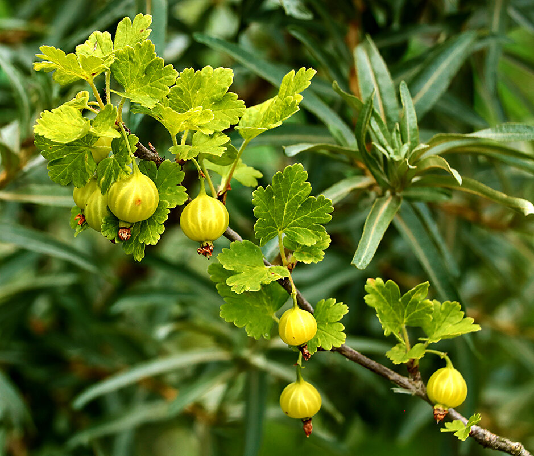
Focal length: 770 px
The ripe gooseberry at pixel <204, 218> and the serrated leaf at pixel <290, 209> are 28 mm apart.
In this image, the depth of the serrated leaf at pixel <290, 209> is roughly 240 mm.
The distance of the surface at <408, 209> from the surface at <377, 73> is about 62 mm.
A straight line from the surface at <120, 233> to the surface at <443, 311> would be 105 mm long.
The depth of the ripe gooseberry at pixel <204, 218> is 229 mm.
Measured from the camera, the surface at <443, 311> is 248 mm away.
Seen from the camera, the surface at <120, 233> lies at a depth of 230 mm.
